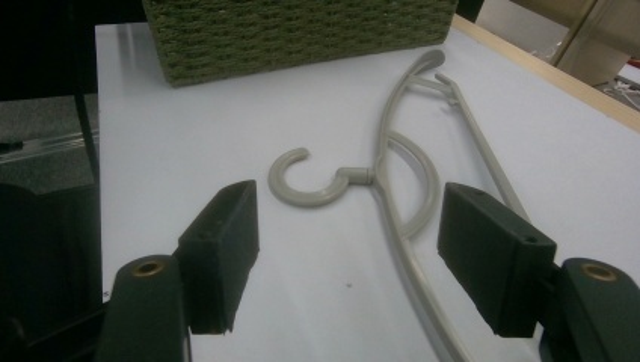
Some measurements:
Could you estimate how far the surface at (x=196, y=314) is from the camera, in millimetres?
The surface at (x=196, y=314) sits 72 millimetres from the camera.
Could you estimate how far the surface at (x=281, y=74) is from the camera, in millimetres?
The surface at (x=281, y=74) sits 378 millimetres from the camera.
Could you estimate how far the surface at (x=150, y=186) is from the camera, in millimetres?
The surface at (x=150, y=186) sits 255 millimetres from the camera.
